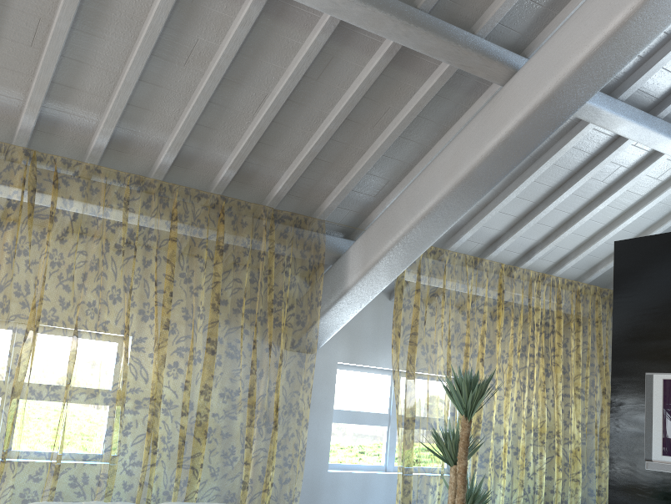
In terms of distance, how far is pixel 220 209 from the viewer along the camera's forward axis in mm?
10691

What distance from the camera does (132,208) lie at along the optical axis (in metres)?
10.3

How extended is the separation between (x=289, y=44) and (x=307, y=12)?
236mm

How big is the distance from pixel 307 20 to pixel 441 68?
0.91 m

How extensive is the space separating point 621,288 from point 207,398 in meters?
10.1

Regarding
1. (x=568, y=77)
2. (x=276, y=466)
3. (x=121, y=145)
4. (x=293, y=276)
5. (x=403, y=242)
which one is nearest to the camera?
(x=568, y=77)

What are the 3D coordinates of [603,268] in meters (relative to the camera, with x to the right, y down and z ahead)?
(2.52, 0.15, 6.92)

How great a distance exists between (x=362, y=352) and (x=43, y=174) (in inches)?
227

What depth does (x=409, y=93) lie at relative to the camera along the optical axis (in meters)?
4.75

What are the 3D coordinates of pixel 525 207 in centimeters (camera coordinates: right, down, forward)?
(154, -36, 601)

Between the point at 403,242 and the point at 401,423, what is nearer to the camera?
the point at 403,242

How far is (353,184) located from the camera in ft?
17.4

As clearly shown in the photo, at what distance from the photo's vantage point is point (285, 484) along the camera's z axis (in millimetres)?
10442

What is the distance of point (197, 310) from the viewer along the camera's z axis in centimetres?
1038

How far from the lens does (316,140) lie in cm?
489

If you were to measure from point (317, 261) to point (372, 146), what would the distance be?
5.89m

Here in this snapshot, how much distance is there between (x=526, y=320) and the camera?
1353cm

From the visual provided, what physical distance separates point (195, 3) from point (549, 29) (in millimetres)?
2076

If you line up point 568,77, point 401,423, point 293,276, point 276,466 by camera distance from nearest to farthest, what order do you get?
point 568,77 → point 276,466 → point 293,276 → point 401,423

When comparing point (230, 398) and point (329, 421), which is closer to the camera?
point (329, 421)

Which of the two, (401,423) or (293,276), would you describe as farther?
(401,423)

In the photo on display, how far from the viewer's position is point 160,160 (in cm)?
481

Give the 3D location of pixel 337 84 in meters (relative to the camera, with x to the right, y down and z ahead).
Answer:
(0.01, -1.03, 4.59)
